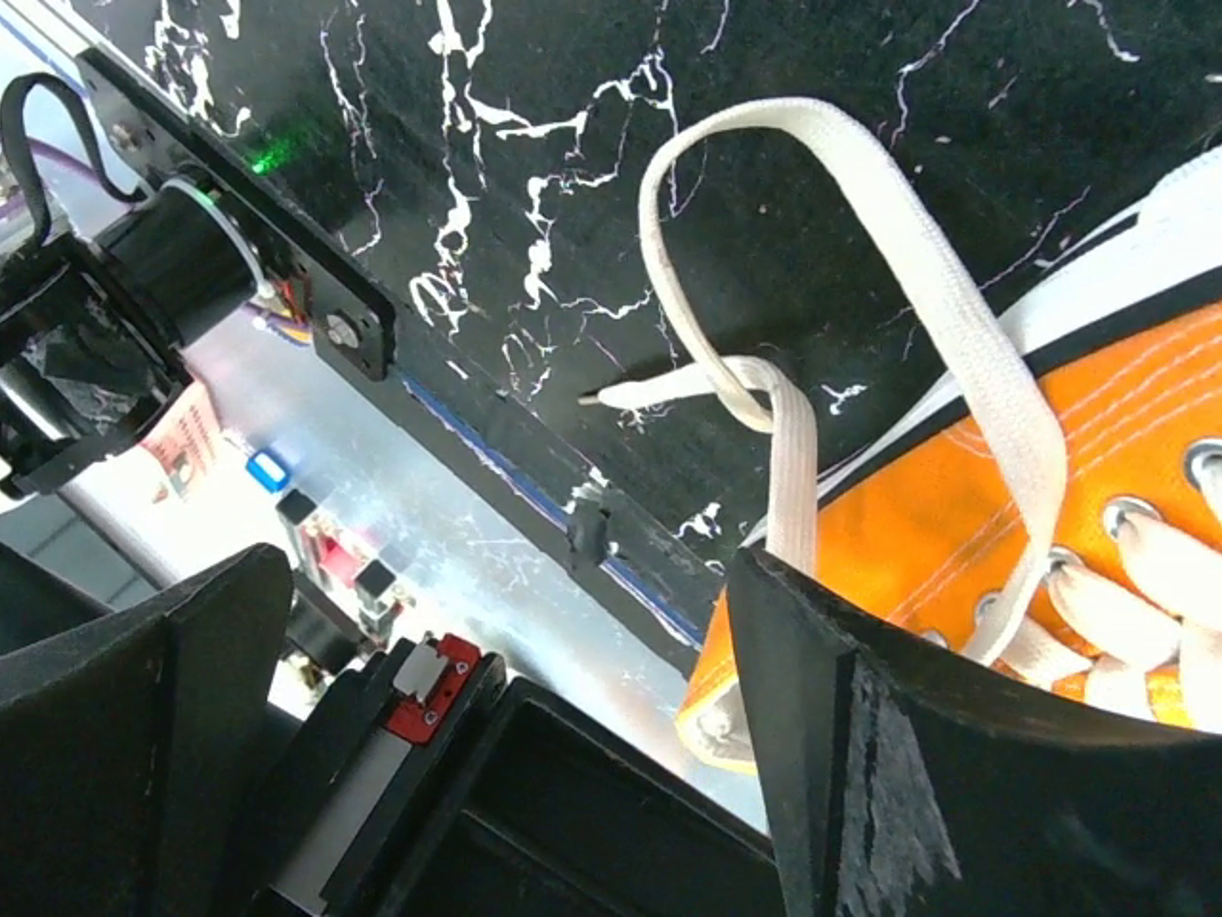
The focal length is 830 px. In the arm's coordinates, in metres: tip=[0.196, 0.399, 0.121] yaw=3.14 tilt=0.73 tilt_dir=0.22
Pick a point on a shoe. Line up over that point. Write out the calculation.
Shoe: at (1089, 520)
Going straight down, the gripper lands at: (503, 564)
Offset right in the picture ≈ 0.073 m
Offset up in the picture ≈ 0.019 m
Picture right, in the arm's axes = (cos(yaw), sin(yaw)) = (cos(3.14), sin(3.14)) = (-1.000, 0.002)
Picture up, in the arm's axes = (-sin(yaw), cos(yaw)) = (-0.002, -1.000)
Move = offset right × picture right + offset up × picture up = 0.073 × (-1.000, 0.002) + 0.019 × (-0.002, -1.000) = (-0.073, -0.019) m
Goal = tip + move = (0.196, 0.399) + (-0.073, -0.019) = (0.123, 0.380) m
Length of the move = √((-0.073)² + (-0.019)²) = 0.075 m
Lined up already (within 0.02 m)? 0.075 ≥ 0.02, so no
